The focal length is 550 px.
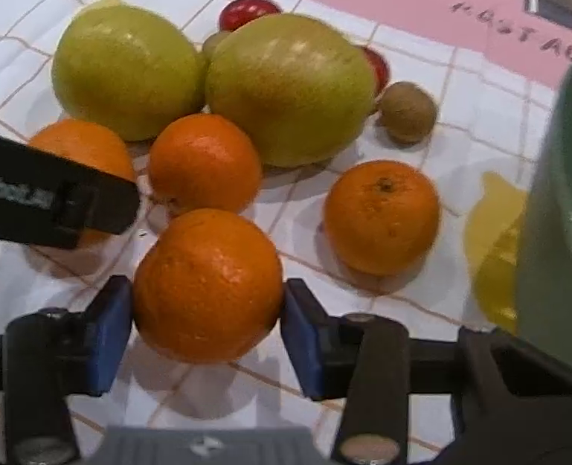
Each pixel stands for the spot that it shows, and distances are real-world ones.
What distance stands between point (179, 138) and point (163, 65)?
0.117 feet

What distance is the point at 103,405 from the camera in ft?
0.580

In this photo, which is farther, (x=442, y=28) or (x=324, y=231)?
(x=442, y=28)

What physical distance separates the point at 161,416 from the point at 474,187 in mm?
166

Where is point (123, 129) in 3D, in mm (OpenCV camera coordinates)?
(-67, -42, 224)

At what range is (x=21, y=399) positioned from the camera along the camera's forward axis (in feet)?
0.222

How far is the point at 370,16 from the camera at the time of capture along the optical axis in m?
0.318

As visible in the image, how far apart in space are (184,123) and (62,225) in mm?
114

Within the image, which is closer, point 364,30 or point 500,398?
point 500,398

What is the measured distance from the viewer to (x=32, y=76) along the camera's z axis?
259mm

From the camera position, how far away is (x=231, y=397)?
188mm

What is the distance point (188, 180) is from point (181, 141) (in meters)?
0.015

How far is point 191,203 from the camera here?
0.208 meters

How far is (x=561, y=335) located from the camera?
142 millimetres

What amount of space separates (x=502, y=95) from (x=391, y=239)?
5.59 inches

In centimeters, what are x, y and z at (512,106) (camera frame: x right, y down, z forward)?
(12.5, -6.4, 28.4)

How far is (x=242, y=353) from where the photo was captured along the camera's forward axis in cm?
13.6

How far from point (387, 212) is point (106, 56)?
0.413 feet

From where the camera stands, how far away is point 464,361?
0.296 feet

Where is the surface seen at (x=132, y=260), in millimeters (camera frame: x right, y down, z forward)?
(-59, 12, 213)

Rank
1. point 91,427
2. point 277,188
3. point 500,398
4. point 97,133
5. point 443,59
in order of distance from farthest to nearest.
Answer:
point 443,59 → point 277,188 → point 97,133 → point 91,427 → point 500,398

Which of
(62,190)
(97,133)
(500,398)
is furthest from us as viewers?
(97,133)

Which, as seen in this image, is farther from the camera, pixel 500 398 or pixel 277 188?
pixel 277 188
